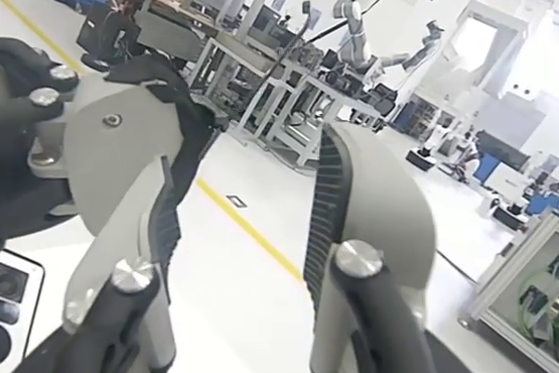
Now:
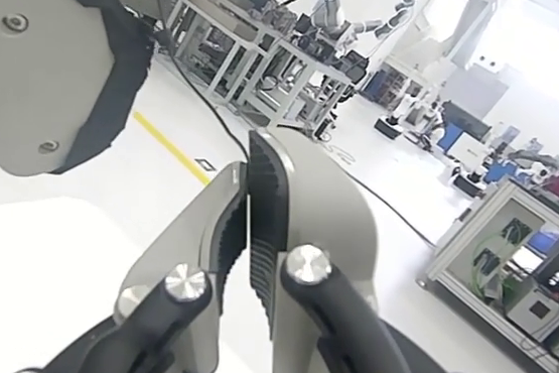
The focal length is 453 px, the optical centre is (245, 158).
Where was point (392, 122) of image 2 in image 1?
[424, 154]
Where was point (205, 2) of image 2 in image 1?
[234, 42]
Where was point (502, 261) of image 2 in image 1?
[550, 299]
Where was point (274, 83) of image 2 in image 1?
[302, 118]
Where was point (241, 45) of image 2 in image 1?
[269, 83]
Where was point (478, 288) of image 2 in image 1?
[526, 329]
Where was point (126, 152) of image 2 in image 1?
hidden
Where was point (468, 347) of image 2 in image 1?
out of view
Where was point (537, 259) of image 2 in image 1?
out of view
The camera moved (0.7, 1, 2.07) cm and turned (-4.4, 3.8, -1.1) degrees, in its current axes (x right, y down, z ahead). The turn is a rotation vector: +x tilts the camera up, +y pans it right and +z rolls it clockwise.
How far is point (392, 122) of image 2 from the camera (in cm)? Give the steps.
Same point in image 1: (424, 154)
Lens distortion: small
Without the rotation = (424, 154) rotated by (4.4, -3.8, 1.1) degrees = (391, 123)
Parallax in x = 391 - 392 = -1 px, too small to triangulate
Depth by eye ~ 673.4 cm
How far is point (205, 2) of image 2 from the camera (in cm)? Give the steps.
Same point in image 1: (234, 42)
Lens distortion: small
Without the rotation = (234, 42) rotated by (4.4, -3.8, 1.1) degrees = (206, 3)
Parallax in x = 206 - 205 = 1 px, too small to triangulate
Depth by eye ~ 399.9 cm
